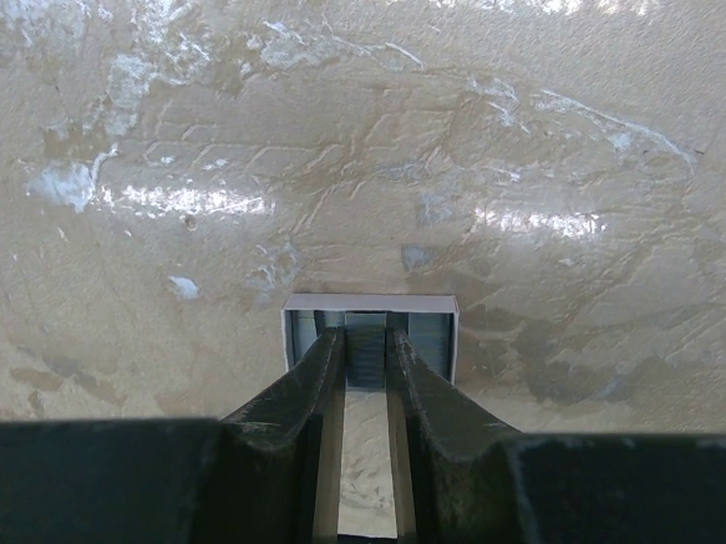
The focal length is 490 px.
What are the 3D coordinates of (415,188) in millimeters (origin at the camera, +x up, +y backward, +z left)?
(25, -146, -16)

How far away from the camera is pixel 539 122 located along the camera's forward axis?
0.449ft

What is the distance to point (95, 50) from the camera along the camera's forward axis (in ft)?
0.455

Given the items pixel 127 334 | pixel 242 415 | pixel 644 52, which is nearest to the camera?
pixel 242 415

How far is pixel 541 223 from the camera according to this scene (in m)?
0.147

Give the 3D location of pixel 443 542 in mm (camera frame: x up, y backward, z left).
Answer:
(-34, -60, -10)

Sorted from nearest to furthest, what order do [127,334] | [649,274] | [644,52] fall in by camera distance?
[644,52], [649,274], [127,334]

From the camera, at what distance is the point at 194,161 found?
14.8 cm

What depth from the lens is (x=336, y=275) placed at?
0.158 meters

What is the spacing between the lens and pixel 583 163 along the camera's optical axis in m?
0.140

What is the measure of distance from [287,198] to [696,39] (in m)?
0.119

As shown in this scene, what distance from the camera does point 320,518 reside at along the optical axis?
0.275ft

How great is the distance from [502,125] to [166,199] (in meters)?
0.103

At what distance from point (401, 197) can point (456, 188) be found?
0.65 inches

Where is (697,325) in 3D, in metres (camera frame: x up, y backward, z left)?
(-0.017, -0.155, -0.109)

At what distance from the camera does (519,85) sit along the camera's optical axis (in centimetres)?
13.4

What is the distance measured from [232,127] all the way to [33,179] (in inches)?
2.64

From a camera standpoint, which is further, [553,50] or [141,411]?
[141,411]

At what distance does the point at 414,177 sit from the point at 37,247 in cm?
12.5

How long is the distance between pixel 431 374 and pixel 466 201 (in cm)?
6.3

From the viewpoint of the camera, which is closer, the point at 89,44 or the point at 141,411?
the point at 89,44

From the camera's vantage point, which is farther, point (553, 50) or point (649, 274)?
point (649, 274)

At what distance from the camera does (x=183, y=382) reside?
0.177 m
